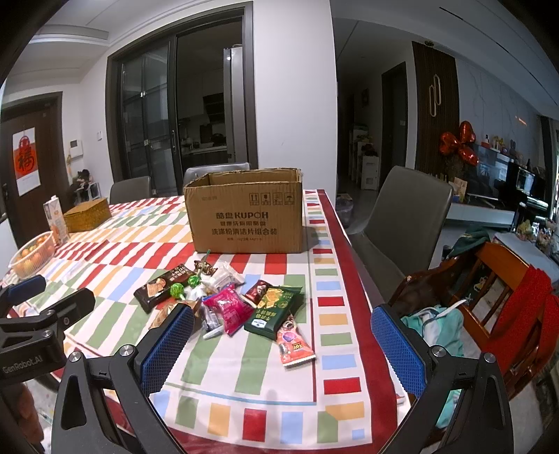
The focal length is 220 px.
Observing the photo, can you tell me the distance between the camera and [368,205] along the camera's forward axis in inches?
112.39

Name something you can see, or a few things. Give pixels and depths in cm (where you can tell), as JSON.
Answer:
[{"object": "red-pink packet", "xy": [293, 342], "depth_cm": 24.3}, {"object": "dark brown packet", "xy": [161, 288], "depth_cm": 32.8}, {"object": "woven box", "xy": [87, 214]}, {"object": "pink packet", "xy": [229, 309], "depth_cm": 27.8}, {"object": "juice carton", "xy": [56, 218]}, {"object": "open cardboard box", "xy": [246, 218], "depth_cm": 40.6}]

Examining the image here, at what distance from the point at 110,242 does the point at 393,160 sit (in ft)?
11.670

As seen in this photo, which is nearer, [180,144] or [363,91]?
[180,144]

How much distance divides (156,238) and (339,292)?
0.501 m

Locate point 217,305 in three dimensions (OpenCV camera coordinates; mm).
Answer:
(-91, 91, 283)

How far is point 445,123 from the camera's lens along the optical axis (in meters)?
1.721

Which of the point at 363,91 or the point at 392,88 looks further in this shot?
the point at 363,91

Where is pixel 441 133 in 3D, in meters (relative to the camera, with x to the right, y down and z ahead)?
(1.886, -1.276, 1.799)

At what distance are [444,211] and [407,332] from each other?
0.659 m

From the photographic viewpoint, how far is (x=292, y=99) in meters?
1.307

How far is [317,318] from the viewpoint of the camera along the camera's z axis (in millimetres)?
292

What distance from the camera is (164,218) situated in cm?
66.4

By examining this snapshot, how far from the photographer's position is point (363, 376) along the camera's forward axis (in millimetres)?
198

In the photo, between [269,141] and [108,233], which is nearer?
[108,233]

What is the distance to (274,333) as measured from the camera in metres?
0.253

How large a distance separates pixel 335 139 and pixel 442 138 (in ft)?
5.125

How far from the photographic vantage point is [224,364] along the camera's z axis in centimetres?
22.4
